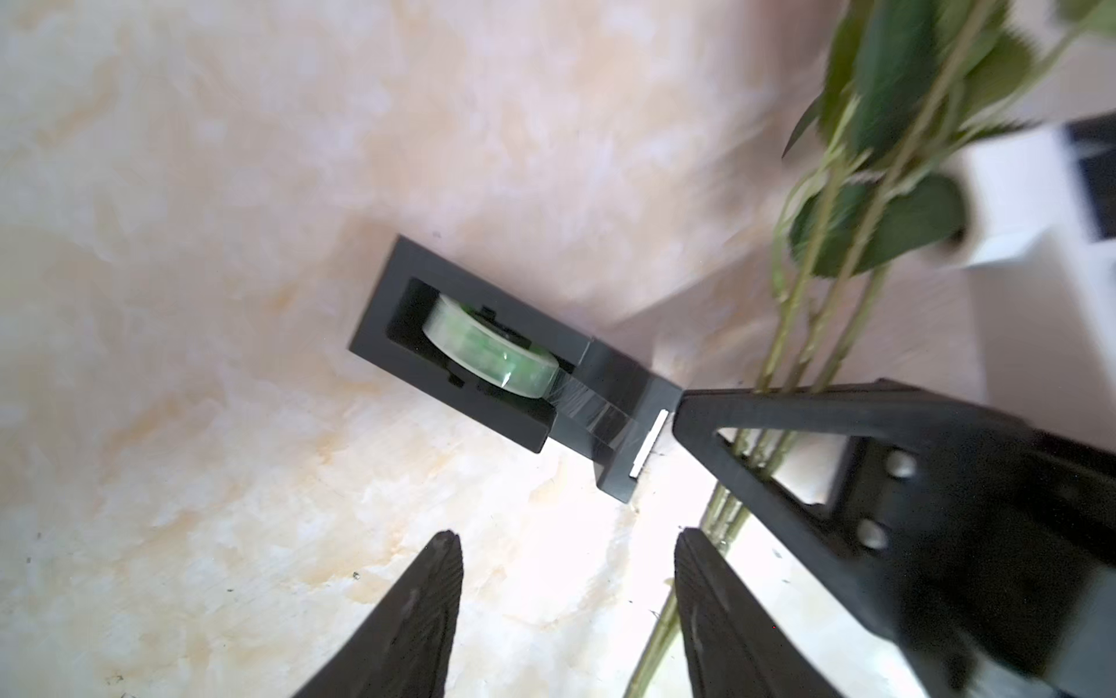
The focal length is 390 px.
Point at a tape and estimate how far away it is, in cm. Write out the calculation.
Position in the image: (505, 359)
Endpoints: (427, 317), (637, 430)
Size in pixels = √((637 − 427)² + (430 − 317)²) = 238 px
True size ≈ 8.0 cm
Distance from the camera = focal length × true size / size in pixels = 390 × 8.0 / 238 = 13.1 cm
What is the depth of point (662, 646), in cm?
18.1
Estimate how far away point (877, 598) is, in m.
0.111
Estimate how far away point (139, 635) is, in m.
0.205
